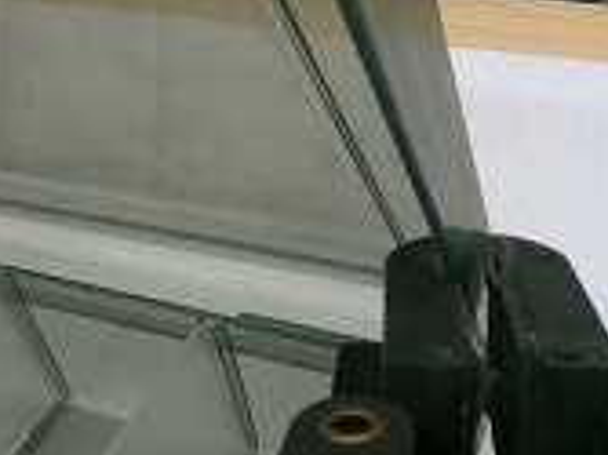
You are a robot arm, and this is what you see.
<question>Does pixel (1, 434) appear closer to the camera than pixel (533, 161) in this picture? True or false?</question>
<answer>True</answer>
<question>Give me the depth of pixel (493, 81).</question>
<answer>Approx. 278 mm</answer>
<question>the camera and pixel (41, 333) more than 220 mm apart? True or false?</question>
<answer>False</answer>
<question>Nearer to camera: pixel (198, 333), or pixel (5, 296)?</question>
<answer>Pixel (198, 333)</answer>
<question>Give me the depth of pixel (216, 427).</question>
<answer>Approx. 153 mm</answer>
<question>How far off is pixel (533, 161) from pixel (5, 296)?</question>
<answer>Approx. 153 mm</answer>
